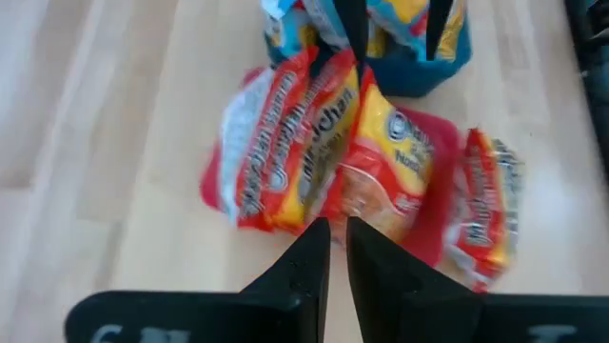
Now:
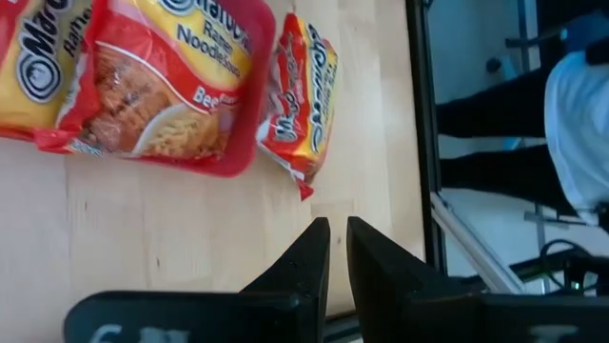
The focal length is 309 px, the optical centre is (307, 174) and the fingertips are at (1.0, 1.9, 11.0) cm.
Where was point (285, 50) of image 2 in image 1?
[470, 162]
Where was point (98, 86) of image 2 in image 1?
[341, 196]
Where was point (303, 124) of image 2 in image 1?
[497, 232]
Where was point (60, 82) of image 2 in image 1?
[311, 191]
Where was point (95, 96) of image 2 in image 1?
[337, 203]
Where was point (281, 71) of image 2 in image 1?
[467, 181]
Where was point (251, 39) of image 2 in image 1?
[435, 151]
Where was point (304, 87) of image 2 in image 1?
[497, 196]
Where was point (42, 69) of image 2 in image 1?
[306, 183]
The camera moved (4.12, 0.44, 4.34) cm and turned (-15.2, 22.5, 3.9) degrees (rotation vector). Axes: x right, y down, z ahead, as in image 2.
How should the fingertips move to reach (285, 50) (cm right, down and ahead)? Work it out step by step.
Same point in image 1: (470, 162)
Lens distortion: small
Without the rotation = (470, 162) rotated by (15.2, -22.5, -3.9) degrees = (336, 76)
Shift in x = 336 − 285 = 51 px
Pixels from centre = 336 − 307 = 29 px
Depth = (focal length × move right − pixels from centre × move ahead) ÷ shift = (309 × 4.12 − 29 × 4.34) ÷ 51 = (1273.08 − 125.86) ÷ 51 = 1147.22 ÷ 51 = 22.5 cm
Right of the camera = (x − centre x) × depth ÷ focal length = (285 − 307) × 22.5 ÷ 309 = -1.6 cm
Down from the camera = (y − centre y) × depth ÷ focal length = (50 − 174) × 22.5 ÷ 309 = -9.0 cm
Offset = (right, down, depth) − fingertips = (-1.6, -9.0, 22.5) − (1.0, 1.9, 11.0) = (-2.6, -10.9, 11.5) cm
Between the fingers? no
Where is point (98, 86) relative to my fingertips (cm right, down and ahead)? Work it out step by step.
Same point in image 1: (341, 196)
Lens distortion: small
Without the rotation = (341, 196) rotated by (15.2, -22.5, -3.9) degrees = (215, 113)
Shift in x = 215 − 98 = 117 px
Pixels from centre = 215 − 307 = -92 px
Depth = (focal length × move right − pixels from centre × move ahead) ÷ shift = (309 × 4.12 − (-92) × 4.34) ÷ 117 = (1273.08 − (-399.28)) ÷ 117 = 1672.36 ÷ 117 = 14.3 cm
Right of the camera = (x − centre x) × depth ÷ focal length = (98 − 307) × 14.3 ÷ 309 = -9.7 cm
Down from the camera = (y − centre y) × depth ÷ focal length = (86 − 174) × 14.3 ÷ 309 = -4.1 cm
Offset = (right, down, depth) − fingertips = (-9.7, -4.1, 14.3) − (1.0, 1.9, 11.0) = (-10.7, -6.0, 3.3) cm
Between the fingers? no
